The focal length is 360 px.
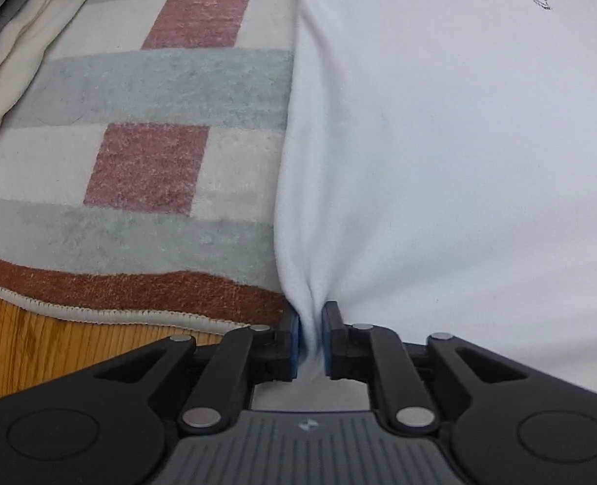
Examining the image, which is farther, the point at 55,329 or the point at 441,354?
the point at 55,329

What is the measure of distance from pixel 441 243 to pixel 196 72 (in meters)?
0.177

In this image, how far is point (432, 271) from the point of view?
6.67 inches

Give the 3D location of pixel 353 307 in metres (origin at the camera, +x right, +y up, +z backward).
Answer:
(0.025, -0.029, -0.162)

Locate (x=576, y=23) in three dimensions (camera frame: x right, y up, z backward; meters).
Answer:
(0.270, 0.216, -0.228)

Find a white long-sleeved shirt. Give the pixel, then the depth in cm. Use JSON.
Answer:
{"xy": [473, 145], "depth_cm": 19.0}

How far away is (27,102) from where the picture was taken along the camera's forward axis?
0.206 m

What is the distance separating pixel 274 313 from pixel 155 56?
18.7 cm

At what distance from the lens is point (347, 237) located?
169 mm

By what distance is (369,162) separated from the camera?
181mm

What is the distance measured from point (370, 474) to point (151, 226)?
0.551ft

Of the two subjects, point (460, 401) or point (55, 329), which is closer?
point (460, 401)

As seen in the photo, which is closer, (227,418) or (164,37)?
(227,418)

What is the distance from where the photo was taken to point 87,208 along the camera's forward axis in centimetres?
18.6

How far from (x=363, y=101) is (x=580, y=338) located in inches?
7.34

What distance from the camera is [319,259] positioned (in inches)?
6.41

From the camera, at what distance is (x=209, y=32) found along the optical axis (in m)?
0.217

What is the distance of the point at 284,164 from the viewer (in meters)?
0.178

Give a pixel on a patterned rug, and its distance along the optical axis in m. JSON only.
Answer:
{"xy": [146, 121], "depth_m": 0.199}
